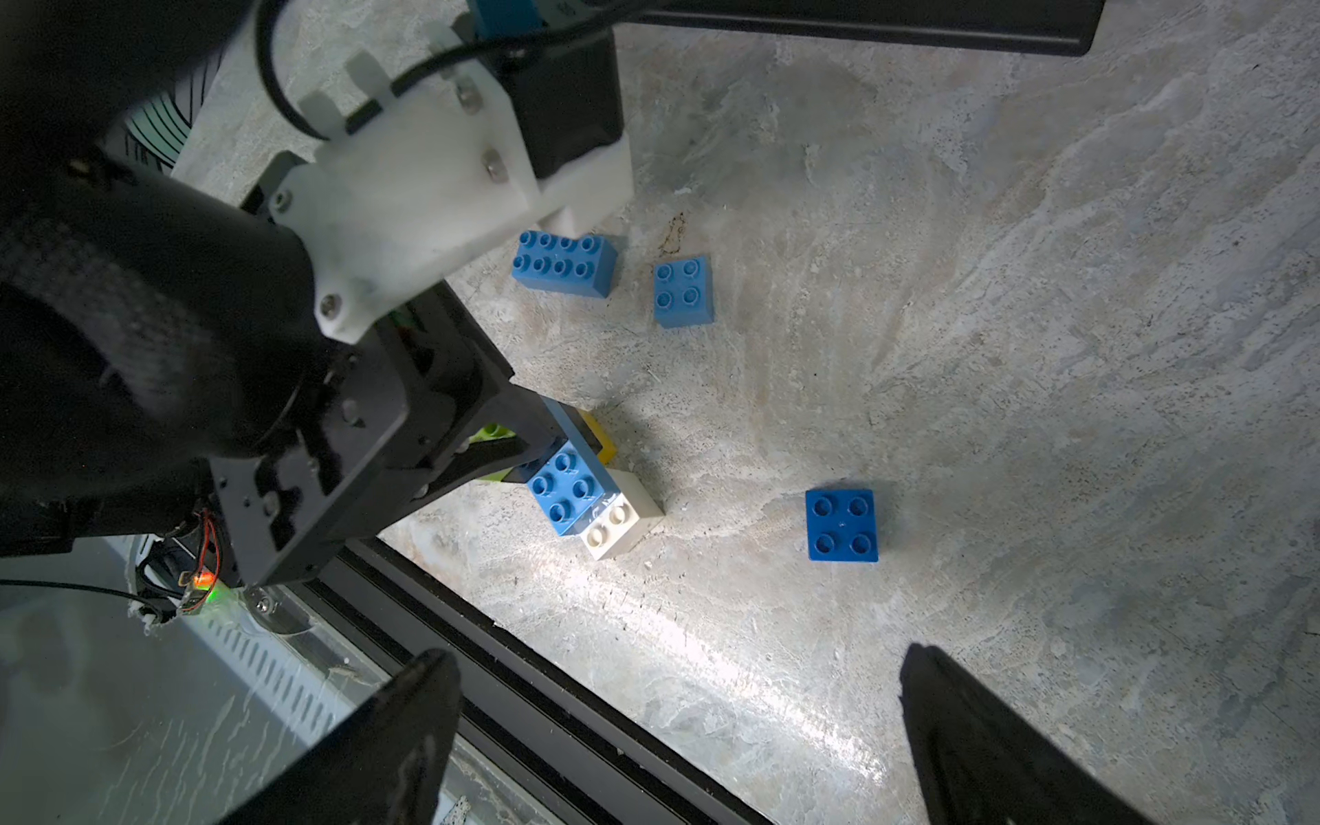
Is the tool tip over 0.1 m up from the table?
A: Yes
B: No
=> A
